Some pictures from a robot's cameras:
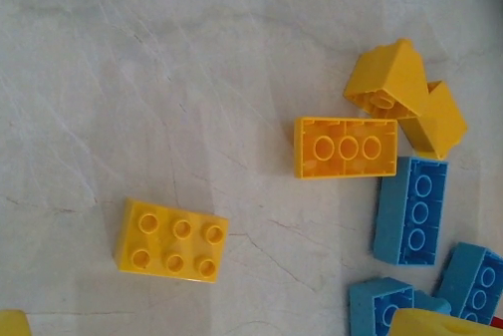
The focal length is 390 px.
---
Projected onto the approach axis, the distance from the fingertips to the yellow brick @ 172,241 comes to 0.08 m.
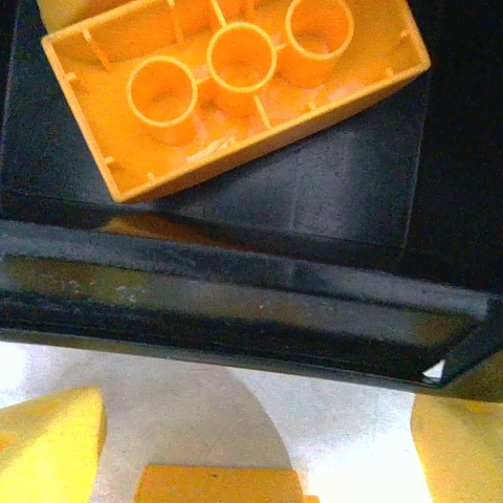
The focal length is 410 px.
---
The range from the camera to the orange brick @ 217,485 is 0.10 m.
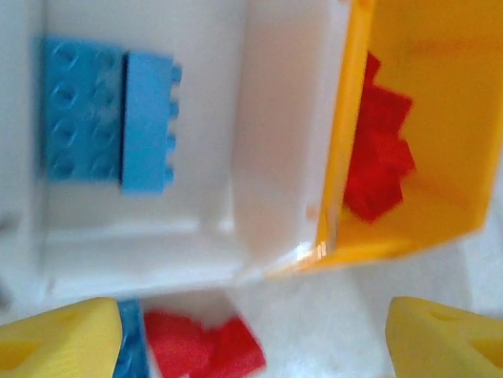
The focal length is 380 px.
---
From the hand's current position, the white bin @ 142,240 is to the left.
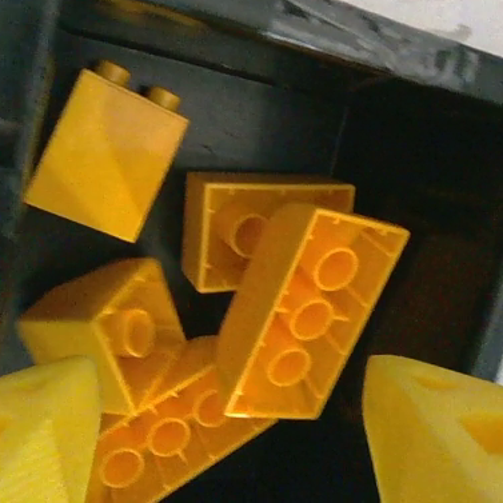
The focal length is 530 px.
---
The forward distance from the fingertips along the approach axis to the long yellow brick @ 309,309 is 0.04 m.
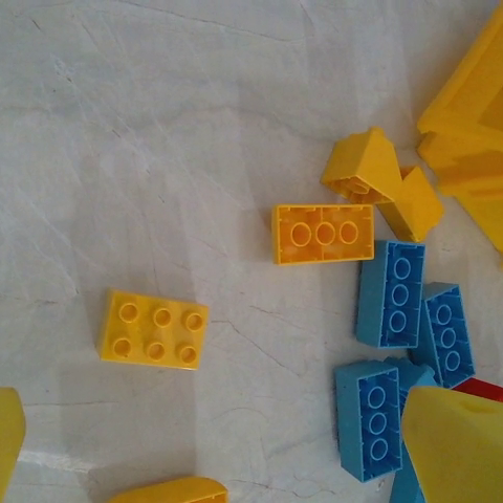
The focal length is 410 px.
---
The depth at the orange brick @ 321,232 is 0.23 m.
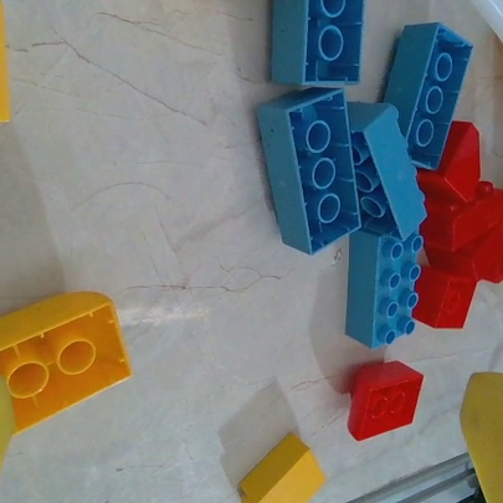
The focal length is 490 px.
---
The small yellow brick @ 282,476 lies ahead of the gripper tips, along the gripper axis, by 0.09 m.
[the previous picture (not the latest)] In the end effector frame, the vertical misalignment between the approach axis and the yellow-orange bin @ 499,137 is 0.03 m up.
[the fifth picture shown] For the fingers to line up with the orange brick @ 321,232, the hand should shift 0.06 m to the right.
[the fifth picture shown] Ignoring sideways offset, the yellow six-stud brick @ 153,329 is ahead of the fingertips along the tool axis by 0.09 m.
